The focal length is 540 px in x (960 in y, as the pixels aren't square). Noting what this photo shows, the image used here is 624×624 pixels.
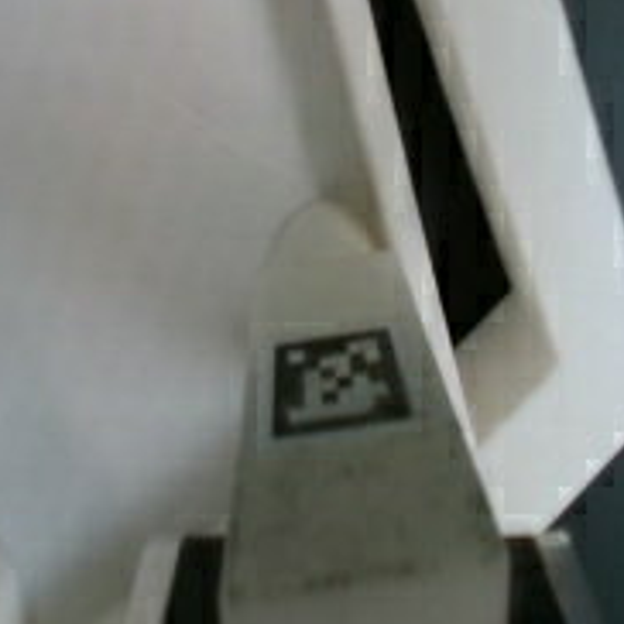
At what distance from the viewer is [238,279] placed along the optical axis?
0.409 feet

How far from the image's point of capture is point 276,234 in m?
0.122

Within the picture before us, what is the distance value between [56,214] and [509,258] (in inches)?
3.95

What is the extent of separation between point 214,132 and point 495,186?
6.1 cm

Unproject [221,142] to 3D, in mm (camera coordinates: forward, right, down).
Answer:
(118, -20, -21)

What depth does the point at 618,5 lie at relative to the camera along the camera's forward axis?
0.443 feet

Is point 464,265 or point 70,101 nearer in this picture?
point 70,101

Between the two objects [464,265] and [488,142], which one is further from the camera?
[464,265]

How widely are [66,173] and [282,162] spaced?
47 mm

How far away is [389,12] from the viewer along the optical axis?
125 millimetres

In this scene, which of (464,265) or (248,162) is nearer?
(248,162)

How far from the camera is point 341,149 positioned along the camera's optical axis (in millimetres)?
119

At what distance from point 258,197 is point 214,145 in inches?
0.45

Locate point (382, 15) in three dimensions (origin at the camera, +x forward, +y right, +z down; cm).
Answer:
(12.5, 1.6, -3.9)

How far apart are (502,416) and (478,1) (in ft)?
0.173

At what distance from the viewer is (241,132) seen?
4.65 inches

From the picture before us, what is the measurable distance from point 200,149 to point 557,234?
0.078m

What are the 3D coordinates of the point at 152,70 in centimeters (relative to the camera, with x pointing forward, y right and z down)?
(11.5, -3.4, -2.9)

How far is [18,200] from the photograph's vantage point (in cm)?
12.0

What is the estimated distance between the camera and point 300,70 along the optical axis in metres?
0.115

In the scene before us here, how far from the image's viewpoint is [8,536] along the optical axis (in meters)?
0.136
